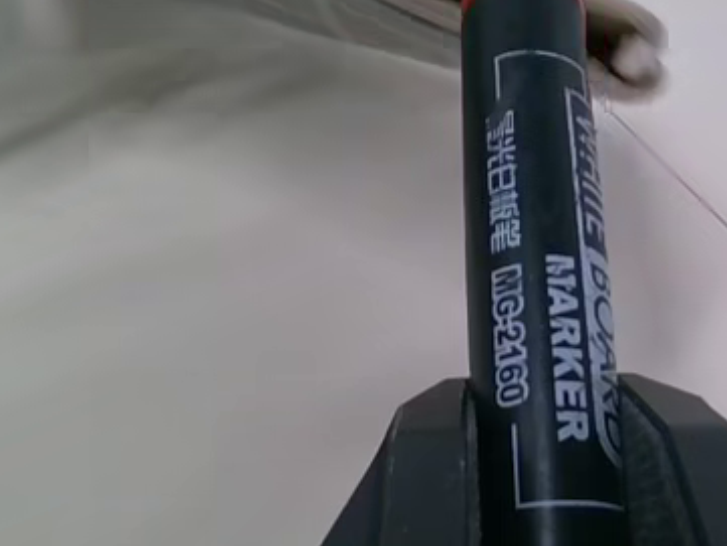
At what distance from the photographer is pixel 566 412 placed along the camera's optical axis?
8.1 cm

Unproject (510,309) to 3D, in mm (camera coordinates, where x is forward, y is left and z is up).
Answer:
(89, -17, -4)

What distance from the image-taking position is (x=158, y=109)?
9.67 inches

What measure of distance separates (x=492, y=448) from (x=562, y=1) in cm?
6.5

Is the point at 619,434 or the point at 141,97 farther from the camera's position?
the point at 141,97

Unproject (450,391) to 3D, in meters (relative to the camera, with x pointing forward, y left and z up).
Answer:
(0.086, -0.010, -0.013)

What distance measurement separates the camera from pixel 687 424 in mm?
73

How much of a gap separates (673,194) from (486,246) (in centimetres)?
22.9

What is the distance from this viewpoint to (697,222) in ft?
0.952

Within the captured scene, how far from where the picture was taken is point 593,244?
0.094m

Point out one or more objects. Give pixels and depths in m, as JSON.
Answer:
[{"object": "red marker", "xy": [534, 279], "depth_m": 0.090}]

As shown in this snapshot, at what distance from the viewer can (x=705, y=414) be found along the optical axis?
7.5 centimetres

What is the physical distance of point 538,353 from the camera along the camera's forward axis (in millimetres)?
85

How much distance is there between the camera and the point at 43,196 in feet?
0.734

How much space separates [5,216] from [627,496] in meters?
0.186

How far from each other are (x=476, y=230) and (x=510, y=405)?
24mm

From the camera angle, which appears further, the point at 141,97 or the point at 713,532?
the point at 141,97
